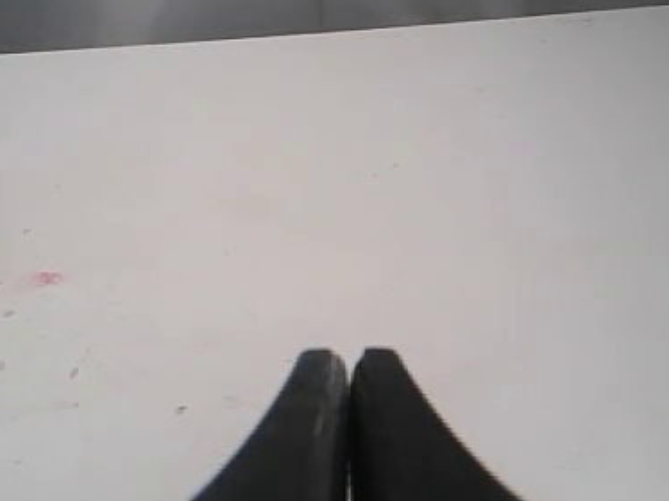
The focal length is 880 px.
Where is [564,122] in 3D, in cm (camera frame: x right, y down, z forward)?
(14.4, -8.0, 55.0)

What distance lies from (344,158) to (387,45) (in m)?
0.171

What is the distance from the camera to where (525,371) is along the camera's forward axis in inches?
14.83

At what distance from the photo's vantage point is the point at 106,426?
370 millimetres

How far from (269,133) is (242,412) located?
0.245 m

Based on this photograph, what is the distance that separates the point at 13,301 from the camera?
0.444 meters

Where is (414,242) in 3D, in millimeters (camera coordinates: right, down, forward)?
(42, -4, 459)

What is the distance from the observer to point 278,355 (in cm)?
39.7

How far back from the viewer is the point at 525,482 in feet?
1.085

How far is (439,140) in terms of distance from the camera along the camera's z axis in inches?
21.39

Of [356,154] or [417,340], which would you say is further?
[356,154]

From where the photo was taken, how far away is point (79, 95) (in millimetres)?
636

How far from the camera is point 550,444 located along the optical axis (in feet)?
1.128

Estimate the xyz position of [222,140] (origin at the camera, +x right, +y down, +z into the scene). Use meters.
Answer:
(-0.072, -0.071, 0.565)

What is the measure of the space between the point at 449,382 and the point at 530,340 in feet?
0.144

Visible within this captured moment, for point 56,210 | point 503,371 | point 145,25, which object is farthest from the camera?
point 145,25

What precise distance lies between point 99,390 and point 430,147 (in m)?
0.252

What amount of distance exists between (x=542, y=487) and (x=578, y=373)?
6.3 centimetres

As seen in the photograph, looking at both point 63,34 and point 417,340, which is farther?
point 63,34

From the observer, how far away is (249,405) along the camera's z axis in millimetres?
373

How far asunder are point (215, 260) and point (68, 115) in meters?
0.218

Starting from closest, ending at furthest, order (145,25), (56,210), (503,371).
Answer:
(503,371) → (56,210) → (145,25)

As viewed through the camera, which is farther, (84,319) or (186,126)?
(186,126)
